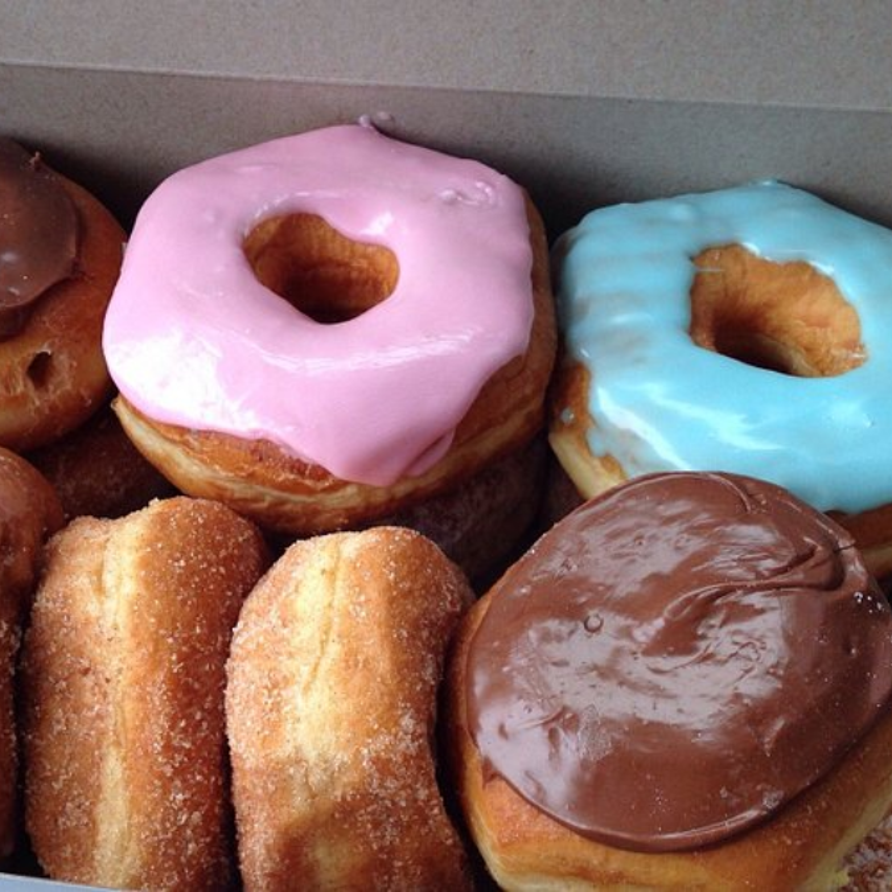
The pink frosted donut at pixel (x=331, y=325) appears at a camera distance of forty-three centimetres.
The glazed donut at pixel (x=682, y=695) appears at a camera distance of thirty-five centimetres.
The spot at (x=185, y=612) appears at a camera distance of thirty-eight centimetres.
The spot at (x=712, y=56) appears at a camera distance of forty-four centimetres.
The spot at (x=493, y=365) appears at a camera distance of forty-one centimetres.
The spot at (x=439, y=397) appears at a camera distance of forty centimetres.
